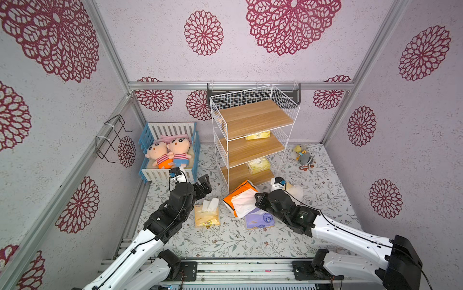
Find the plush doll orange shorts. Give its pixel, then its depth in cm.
(158, 152), 102.0 cm
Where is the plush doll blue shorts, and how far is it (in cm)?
(180, 148), 100.9 cm
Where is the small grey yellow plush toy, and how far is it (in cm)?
(304, 158), 108.6 cm
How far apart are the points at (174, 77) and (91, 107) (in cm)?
40.6
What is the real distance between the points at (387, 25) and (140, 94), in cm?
120.0
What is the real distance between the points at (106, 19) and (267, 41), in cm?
68.6
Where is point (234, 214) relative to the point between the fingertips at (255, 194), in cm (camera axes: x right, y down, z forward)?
-9.7, 8.3, -2.3
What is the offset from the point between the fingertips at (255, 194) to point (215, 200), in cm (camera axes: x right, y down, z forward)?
-18.4, 4.3, 6.5
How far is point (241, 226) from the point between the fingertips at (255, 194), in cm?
20.4
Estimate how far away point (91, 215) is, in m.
0.733
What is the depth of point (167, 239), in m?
0.517
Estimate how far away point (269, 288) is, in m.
0.723
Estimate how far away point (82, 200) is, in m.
0.688
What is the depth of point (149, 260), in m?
0.484
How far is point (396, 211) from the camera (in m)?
0.739
